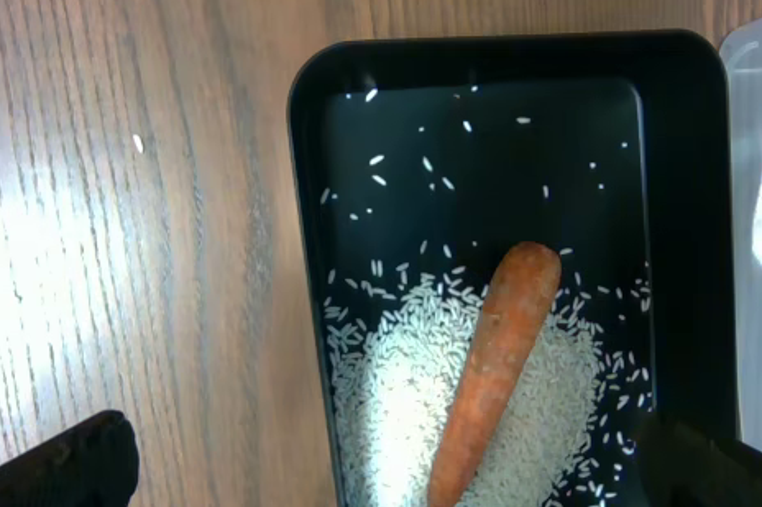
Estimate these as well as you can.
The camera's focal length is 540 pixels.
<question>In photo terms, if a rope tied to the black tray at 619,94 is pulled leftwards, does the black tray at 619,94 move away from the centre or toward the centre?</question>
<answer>toward the centre</answer>
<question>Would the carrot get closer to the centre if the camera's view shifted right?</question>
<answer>yes</answer>
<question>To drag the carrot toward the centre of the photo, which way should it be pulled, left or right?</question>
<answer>left</answer>
